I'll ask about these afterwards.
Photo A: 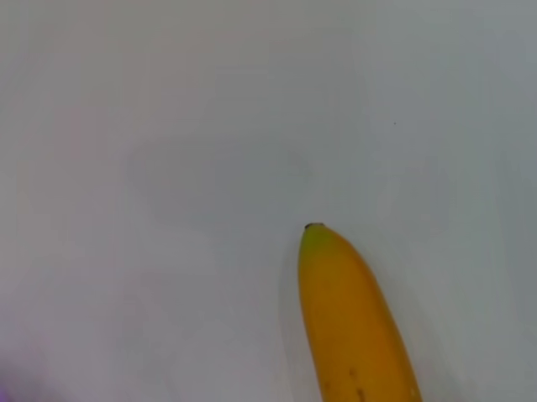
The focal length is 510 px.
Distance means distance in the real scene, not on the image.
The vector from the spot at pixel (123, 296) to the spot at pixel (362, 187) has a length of 0.137 m.
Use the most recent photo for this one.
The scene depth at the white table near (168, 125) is 0.326 m.
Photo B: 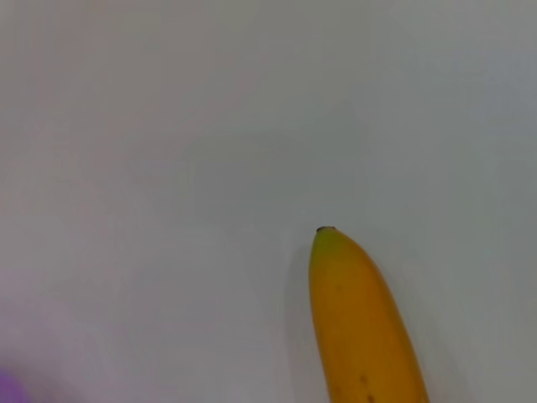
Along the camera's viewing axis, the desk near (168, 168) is 0.311 m out.
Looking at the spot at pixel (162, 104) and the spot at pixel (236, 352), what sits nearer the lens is the spot at pixel (236, 352).
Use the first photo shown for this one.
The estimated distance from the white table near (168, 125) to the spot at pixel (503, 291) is 0.214 m.
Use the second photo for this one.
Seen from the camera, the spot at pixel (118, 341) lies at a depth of 0.251 m.
